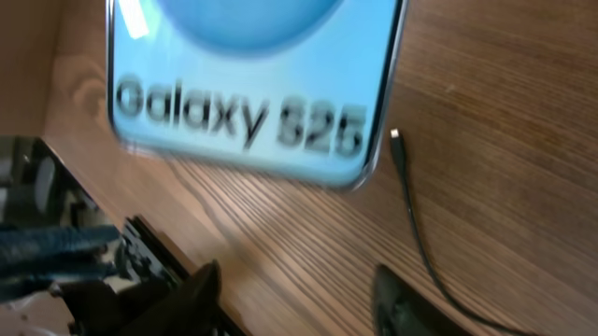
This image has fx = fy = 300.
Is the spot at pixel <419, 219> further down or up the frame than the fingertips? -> The spot at pixel <419, 219> is further up in the frame.
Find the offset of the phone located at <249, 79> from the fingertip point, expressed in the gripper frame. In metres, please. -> It's 0.01 meters left, 0.06 meters up and 0.00 meters back.
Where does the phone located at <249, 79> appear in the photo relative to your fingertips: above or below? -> In the photo, the phone located at <249, 79> is above the fingertips.
